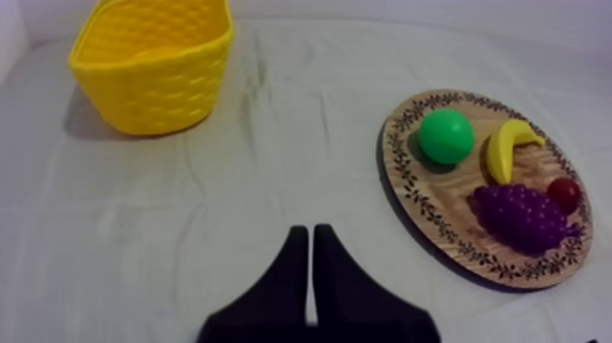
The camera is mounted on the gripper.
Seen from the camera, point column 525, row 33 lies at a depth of 751mm.
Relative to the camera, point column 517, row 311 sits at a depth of 292mm.
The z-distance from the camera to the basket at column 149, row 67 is 312mm.
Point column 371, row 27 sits 658mm from the camera.
